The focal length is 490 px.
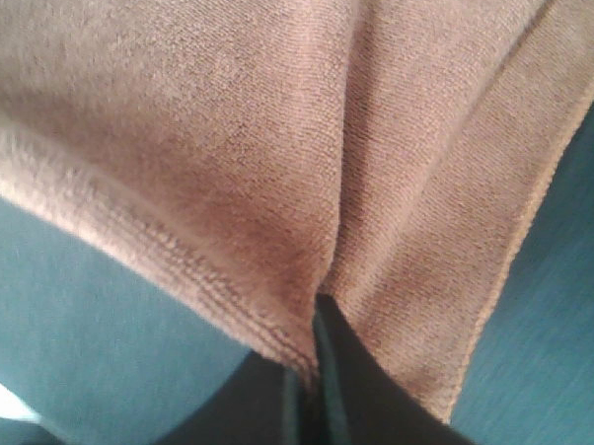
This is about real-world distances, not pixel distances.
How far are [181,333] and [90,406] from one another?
8.8cm

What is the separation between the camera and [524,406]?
23.0 centimetres

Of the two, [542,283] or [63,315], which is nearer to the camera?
[542,283]

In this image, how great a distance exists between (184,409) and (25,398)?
0.119 meters

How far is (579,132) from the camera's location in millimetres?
197

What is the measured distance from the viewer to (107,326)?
0.295 meters

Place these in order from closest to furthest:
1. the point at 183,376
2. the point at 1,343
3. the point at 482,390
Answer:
the point at 482,390 → the point at 183,376 → the point at 1,343

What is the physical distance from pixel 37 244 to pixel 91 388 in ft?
0.307

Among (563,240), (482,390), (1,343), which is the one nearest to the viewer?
(563,240)

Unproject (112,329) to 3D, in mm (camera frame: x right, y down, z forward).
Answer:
(-107, 62, 294)

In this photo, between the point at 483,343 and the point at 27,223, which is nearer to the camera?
the point at 483,343

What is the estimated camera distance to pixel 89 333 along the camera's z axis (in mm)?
301

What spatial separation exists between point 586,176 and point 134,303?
235 millimetres

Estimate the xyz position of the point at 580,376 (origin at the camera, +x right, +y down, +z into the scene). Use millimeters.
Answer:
(124, 67, 219)

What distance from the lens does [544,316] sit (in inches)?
8.58

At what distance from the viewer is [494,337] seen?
0.226 metres

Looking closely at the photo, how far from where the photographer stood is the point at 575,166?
19.9 centimetres

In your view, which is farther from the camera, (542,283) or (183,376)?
(183,376)

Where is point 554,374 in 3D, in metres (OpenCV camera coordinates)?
(0.114, 0.067, 0.222)

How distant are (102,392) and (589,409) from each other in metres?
0.263

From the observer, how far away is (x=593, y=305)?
211 millimetres

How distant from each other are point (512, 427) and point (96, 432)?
0.798 feet

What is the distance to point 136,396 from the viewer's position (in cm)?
30.1
